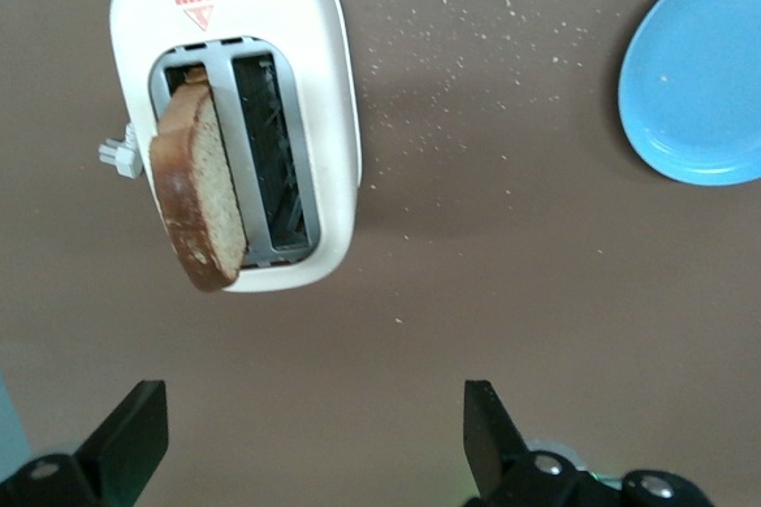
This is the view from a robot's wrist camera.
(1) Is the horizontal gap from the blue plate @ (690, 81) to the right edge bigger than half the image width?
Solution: No.
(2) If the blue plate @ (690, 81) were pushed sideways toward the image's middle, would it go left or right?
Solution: Left.
